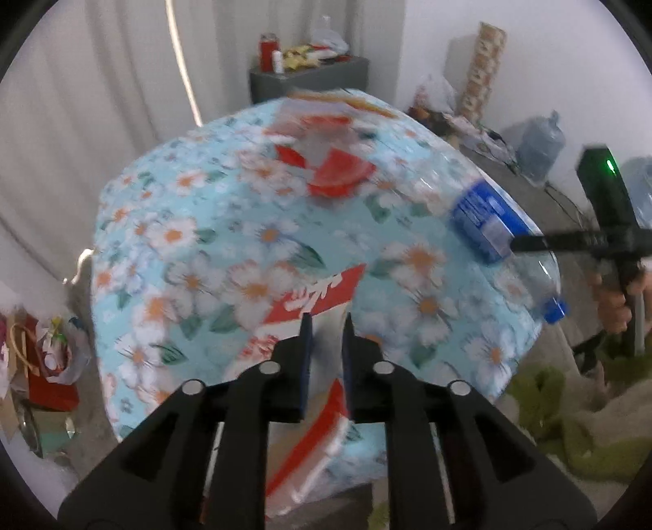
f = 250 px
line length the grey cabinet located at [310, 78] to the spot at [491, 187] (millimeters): 958
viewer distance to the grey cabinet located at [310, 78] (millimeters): 848
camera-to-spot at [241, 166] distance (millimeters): 320
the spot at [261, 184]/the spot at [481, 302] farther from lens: spot at [261, 184]
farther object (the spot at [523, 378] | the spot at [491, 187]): spot at [491, 187]
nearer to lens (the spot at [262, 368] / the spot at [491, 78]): spot at [262, 368]
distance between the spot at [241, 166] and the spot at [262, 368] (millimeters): 313
